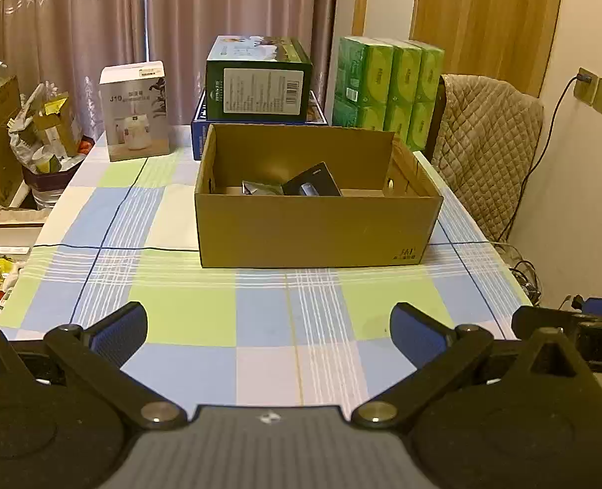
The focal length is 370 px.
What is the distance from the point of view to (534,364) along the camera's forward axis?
0.074 m

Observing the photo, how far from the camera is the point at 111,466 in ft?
0.145

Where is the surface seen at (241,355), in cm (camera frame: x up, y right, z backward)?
(-12.9, -6.7, -41.3)

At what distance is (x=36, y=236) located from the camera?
762 millimetres

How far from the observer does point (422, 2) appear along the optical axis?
727mm

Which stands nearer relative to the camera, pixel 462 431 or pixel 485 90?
pixel 462 431

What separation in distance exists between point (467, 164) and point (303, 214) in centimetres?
71.1

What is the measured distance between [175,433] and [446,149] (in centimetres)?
101.0

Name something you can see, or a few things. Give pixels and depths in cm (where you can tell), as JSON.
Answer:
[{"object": "dark green box", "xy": [257, 86], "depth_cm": 64.7}, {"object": "white appliance box", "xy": [135, 118], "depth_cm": 65.7}, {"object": "open cardboard box", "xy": [314, 231], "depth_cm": 48.7}, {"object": "silvery packet", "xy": [261, 188]}, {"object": "black packet", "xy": [312, 186]}]

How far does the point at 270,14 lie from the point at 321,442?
1675 mm

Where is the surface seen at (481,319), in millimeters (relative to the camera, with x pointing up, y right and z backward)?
(-112, 263, -487)

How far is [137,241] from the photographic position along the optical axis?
536 millimetres

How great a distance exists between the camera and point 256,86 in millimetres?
649

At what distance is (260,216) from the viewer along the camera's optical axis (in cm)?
46.0

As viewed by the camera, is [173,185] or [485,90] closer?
[173,185]

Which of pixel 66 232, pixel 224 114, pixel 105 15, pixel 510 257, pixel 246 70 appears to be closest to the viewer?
pixel 66 232

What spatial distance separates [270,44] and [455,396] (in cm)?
82.2

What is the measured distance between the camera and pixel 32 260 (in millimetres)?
467
